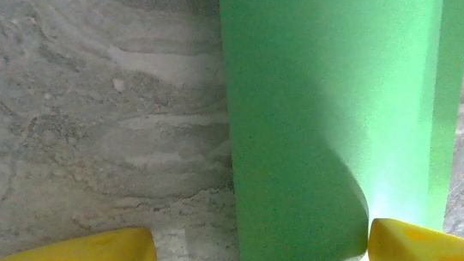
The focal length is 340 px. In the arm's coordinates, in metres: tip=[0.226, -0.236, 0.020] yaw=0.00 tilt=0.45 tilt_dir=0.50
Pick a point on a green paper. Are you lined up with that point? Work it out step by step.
Green paper: pixel (337, 38)
Where the gripper would land: (253, 235)
Error right in the image ≈ 0.022 m
Error up in the image ≈ 0.053 m
Image right, in the arm's axes = (cos(yaw), sin(yaw)) = (cos(0.00), sin(0.00)) = (1.000, 0.000)
Image up, in the arm's axes = (-sin(yaw), cos(yaw)) = (0.000, 1.000)
Move = error right × image right + error up × image up = 0.022 × (1.000, 0.000) + 0.053 × (0.000, 1.000) = (0.022, 0.053) m
Goal = tip + move = (0.226, -0.236) + (0.022, 0.053) = (0.248, -0.183) m
Distance to move = √(0.022² + 0.053²) = 0.057 m
Lined up (within 0.02 m)? 0.057 ≥ 0.02, so no
